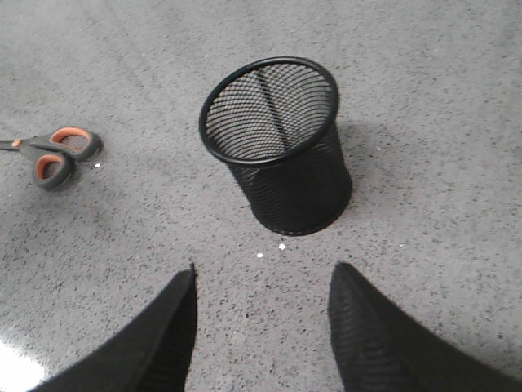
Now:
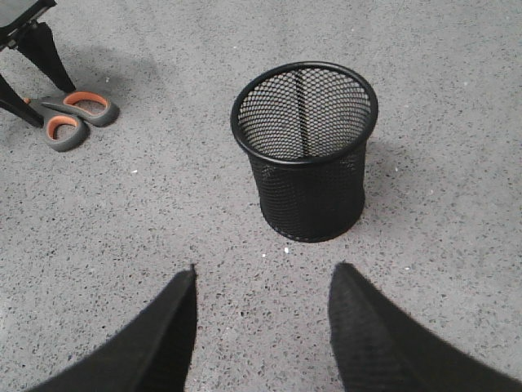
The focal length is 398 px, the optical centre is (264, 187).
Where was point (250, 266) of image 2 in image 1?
[249, 268]
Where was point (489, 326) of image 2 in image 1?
[491, 289]
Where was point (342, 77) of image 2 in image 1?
[303, 68]
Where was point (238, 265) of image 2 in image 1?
[237, 268]
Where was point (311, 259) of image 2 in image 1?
[306, 251]
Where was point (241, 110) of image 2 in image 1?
[209, 118]
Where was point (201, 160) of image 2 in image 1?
[188, 172]
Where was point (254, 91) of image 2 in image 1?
[218, 97]
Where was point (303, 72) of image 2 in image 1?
[264, 70]
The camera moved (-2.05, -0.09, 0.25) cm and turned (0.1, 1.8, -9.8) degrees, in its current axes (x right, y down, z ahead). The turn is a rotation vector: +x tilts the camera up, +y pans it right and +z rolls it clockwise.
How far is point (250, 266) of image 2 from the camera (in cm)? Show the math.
Match in image 1: (249, 268)
Lens distortion: small
Without the rotation = (249, 268) rotated by (-0.1, -1.8, 9.8) degrees = (223, 264)
Shift in x = 223 - 250 = -27 px
Pixels from centre = 223 - 264 = -41 px
Depth = (focal length * move right - pixels from centre * move ahead) / shift = (398 * (-2.05) - (-41) * 0.25) / (-27) = (-815.9 - (-10.25)) / (-27) = -805.65 / (-27) = 29.8 cm
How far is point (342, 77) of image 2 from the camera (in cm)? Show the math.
Match in image 1: (303, 68)
Lens distortion: small
Without the rotation = (303, 68) rotated by (-0.1, -1.8, 9.8) degrees = (310, 76)
Shift in x = 310 - 342 = -32 px
Pixels from centre = 310 - 264 = 46 px
Depth = (focal length * move right - pixels from centre * move ahead) / shift = (398 * (-2.05) - 46 * 0.25) / (-32) = (-815.9 - 11.5) / (-32) = -827.4 / (-32) = 25.9 cm
